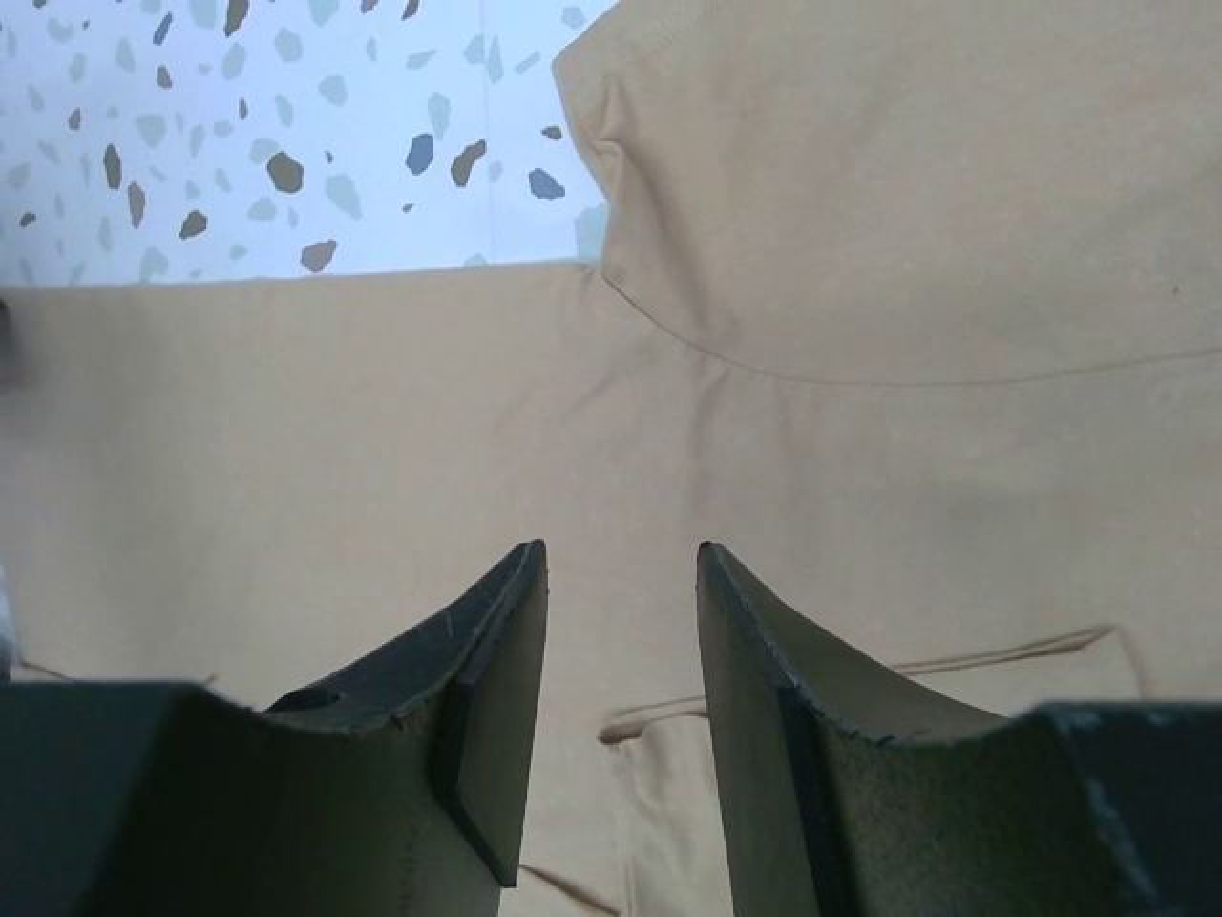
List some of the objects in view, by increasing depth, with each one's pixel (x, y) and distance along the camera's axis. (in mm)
beige cloth: [913, 314]; 226 mm
beige cloth: [667, 809]; 287 mm

